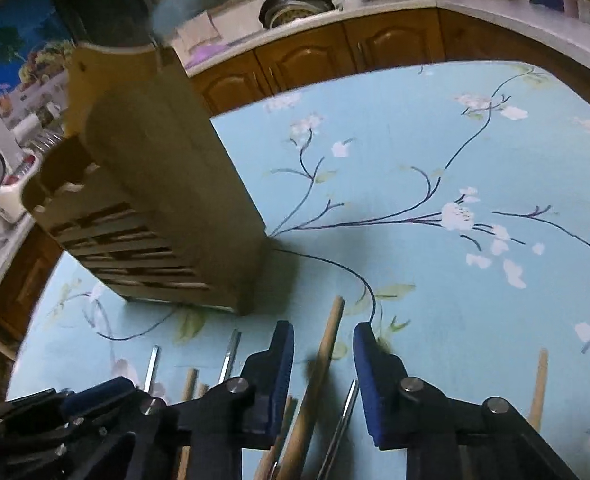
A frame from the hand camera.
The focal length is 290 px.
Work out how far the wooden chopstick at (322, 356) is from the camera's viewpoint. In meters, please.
0.133 meters.
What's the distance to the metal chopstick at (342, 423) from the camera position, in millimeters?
108 millimeters.
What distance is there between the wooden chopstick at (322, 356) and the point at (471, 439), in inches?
3.4 inches.
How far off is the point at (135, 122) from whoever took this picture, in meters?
0.101 meters.
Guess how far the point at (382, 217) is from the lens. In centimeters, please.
17.7 centimeters.
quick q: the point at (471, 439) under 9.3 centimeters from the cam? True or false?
True.
